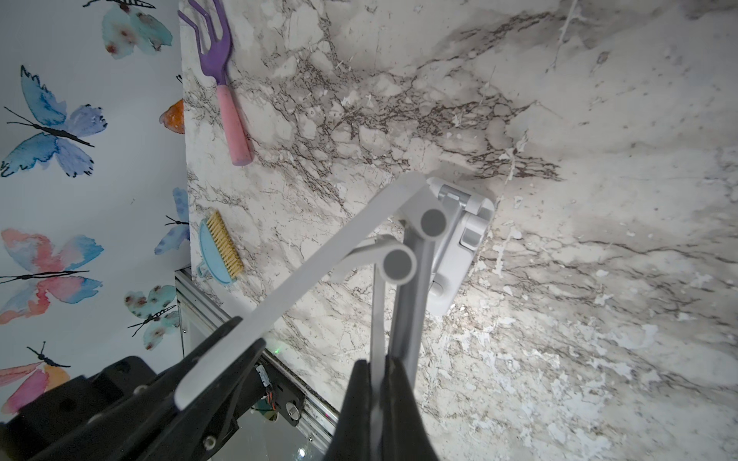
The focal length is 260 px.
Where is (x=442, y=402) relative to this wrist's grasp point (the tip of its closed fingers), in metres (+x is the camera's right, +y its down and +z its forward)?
(0.079, 0.129, 0.192)

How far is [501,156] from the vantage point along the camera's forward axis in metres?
0.211

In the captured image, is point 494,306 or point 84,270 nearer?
point 494,306

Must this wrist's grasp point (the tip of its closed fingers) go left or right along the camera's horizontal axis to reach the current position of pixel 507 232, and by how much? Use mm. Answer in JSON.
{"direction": "right", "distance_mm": 115}

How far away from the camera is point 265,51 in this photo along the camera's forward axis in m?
0.319

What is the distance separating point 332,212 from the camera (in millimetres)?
314

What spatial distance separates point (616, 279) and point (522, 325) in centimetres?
7.5

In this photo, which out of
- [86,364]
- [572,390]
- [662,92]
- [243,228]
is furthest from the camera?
[86,364]

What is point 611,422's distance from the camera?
20.8 centimetres

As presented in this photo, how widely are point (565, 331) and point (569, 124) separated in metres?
0.152

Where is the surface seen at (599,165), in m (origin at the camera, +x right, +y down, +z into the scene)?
(0.160, -0.042, 0.180)

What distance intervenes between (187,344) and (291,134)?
0.590 meters

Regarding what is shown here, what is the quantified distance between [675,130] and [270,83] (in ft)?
1.231

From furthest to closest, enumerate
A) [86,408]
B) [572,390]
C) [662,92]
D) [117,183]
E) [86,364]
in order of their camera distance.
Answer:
[86,364] > [117,183] > [572,390] > [662,92] > [86,408]

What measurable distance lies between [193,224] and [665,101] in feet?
2.066

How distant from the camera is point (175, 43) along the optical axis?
0.452 m

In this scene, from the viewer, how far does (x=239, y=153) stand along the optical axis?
1.169ft

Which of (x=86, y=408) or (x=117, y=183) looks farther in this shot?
(x=117, y=183)

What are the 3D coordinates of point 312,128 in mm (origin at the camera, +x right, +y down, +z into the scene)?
(-69, -111, 305)

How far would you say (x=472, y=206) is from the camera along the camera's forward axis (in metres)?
0.206

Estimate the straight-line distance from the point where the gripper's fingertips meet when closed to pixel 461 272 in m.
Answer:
0.157

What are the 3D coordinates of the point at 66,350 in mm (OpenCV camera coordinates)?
(-553, 206, 467)

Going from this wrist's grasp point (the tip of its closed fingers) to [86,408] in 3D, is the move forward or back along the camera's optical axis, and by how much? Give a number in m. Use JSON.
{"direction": "forward", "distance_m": 0.024}

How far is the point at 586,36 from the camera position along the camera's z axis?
0.562 ft

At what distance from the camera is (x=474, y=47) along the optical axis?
205mm

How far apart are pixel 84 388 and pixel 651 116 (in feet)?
1.147
